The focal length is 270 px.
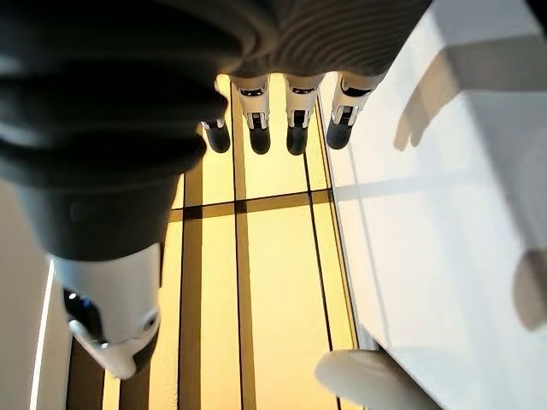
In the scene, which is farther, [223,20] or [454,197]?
[454,197]

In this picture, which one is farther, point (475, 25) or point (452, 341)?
point (452, 341)

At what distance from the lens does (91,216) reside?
0.061 m

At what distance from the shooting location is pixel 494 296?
0.115 m

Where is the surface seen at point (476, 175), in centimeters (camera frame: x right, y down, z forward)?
(8.9, -1.8, 11.2)

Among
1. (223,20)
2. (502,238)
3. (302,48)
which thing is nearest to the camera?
(223,20)

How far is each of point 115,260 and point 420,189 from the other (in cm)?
17.2

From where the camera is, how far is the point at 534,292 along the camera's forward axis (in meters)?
0.092

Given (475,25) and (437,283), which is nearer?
(475,25)

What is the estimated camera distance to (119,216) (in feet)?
0.209

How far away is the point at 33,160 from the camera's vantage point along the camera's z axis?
0.053 metres

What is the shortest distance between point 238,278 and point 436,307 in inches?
24.70

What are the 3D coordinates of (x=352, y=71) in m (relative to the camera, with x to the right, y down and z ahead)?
(0.029, -0.047, 0.087)

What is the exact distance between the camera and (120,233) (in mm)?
66

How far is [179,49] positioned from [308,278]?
28.59 inches

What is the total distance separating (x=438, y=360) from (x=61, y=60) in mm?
255

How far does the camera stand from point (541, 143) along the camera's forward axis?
0.304 ft

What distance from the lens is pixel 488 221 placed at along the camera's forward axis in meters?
0.110

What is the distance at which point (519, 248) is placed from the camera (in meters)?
0.096

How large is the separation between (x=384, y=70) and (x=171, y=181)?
7.7 centimetres

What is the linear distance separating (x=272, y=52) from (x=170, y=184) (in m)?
0.045

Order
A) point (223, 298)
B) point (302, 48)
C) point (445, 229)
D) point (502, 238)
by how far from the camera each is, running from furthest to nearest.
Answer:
point (223, 298) > point (445, 229) > point (502, 238) > point (302, 48)

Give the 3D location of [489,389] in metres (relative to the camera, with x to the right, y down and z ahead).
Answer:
(0.114, 0.085, 0.132)
